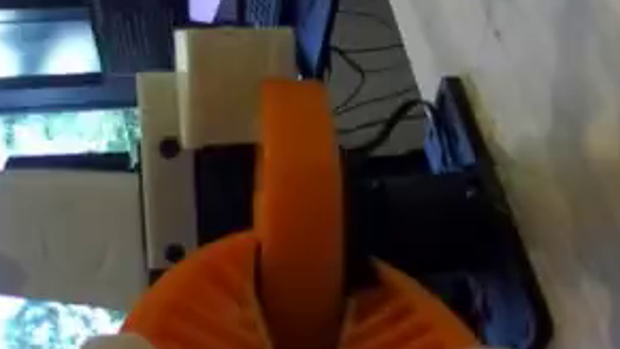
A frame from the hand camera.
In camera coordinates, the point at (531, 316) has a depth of forty-one centimetres.
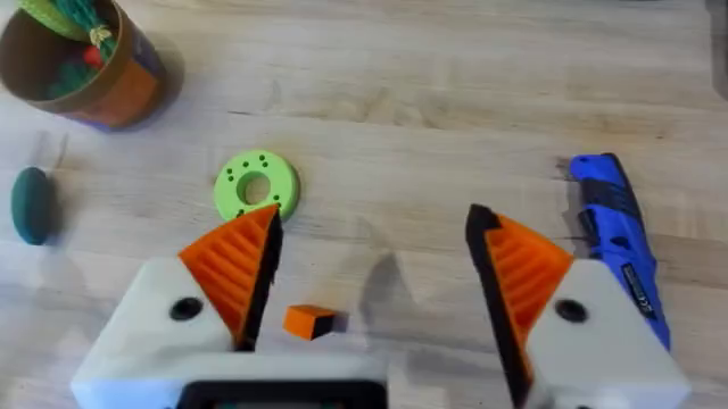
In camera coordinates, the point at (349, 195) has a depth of forty-five centimetres.
